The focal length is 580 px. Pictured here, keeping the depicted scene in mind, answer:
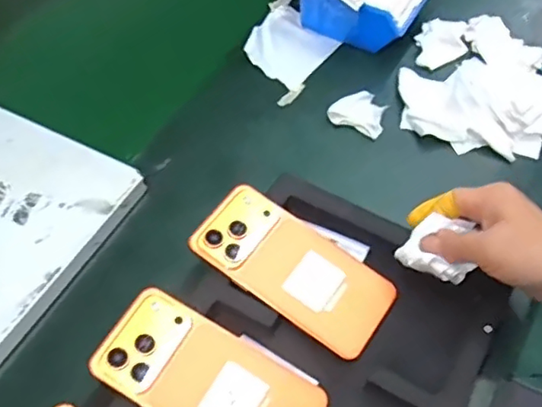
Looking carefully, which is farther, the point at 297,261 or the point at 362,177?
the point at 362,177

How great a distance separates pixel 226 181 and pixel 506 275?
11.26 inches

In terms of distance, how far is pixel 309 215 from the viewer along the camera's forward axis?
0.508 meters

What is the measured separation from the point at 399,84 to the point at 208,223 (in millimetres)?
270

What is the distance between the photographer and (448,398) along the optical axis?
0.408m

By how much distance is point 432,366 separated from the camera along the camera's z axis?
42.7cm

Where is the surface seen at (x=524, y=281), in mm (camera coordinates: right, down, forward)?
(172, 53, 383)

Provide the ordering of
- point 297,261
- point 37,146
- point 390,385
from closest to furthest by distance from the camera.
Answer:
point 390,385, point 297,261, point 37,146

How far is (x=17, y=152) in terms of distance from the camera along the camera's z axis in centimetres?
58.0

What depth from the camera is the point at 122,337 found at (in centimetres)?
42.7

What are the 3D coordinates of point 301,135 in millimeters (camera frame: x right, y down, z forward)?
(32, -70, 596)

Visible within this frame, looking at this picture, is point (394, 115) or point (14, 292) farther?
point (394, 115)

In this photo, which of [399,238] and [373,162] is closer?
[399,238]

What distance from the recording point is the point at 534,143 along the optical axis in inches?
22.00

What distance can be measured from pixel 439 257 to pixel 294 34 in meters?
0.352

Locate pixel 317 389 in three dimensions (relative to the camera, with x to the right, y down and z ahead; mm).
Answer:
(35, 139, 428)

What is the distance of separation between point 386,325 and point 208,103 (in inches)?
12.56

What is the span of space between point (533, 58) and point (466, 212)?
0.275m

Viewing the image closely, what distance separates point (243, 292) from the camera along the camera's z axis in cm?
45.9

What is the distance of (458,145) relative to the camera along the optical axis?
1.869ft

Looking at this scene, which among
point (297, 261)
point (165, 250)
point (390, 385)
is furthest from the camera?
point (165, 250)

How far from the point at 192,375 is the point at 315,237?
14.9 cm

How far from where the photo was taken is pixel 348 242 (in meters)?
0.500
